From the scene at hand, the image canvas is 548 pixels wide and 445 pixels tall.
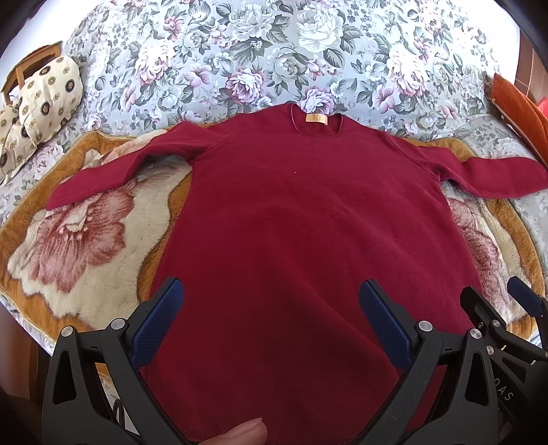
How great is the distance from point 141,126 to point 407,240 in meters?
0.584

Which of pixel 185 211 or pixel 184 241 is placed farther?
pixel 185 211

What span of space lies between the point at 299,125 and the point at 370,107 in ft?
0.544

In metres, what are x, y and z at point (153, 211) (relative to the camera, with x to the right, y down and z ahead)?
(-0.147, -0.015, 0.236)

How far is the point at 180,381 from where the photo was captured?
0.377ft

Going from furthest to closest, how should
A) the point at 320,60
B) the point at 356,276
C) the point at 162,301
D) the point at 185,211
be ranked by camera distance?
1. the point at 320,60
2. the point at 185,211
3. the point at 356,276
4. the point at 162,301

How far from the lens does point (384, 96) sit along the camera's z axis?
0.351 m

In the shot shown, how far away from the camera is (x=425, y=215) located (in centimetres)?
21.3

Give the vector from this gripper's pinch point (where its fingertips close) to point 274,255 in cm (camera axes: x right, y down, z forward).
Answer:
(0.2, -0.8, 5.2)

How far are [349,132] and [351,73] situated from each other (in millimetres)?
142

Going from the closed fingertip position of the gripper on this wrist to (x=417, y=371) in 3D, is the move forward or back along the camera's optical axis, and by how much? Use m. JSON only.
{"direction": "back", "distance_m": 0.088}

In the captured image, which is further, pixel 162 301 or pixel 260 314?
pixel 260 314

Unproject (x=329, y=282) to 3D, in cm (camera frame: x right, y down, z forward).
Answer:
(4.7, 4.8, 16.5)

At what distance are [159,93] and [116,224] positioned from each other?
34.9cm

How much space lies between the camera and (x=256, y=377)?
121 millimetres

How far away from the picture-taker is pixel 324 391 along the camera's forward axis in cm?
11.2

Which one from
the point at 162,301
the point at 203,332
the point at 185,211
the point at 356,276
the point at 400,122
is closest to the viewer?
the point at 162,301

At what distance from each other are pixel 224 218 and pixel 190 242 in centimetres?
4.3

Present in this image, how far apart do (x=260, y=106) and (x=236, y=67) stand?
0.350 feet

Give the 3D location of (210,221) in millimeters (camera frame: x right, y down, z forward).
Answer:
(-63, -2, 212)

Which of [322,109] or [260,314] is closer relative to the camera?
[260,314]

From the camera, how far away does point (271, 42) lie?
32.3cm

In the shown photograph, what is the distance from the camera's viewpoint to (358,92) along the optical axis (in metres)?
0.357

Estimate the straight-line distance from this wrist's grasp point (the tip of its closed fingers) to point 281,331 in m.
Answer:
0.047

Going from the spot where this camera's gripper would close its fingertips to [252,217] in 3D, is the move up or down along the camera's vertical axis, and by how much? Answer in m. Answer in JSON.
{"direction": "up", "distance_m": 0.041}

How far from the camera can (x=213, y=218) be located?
214mm

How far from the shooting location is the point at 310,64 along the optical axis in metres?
0.339
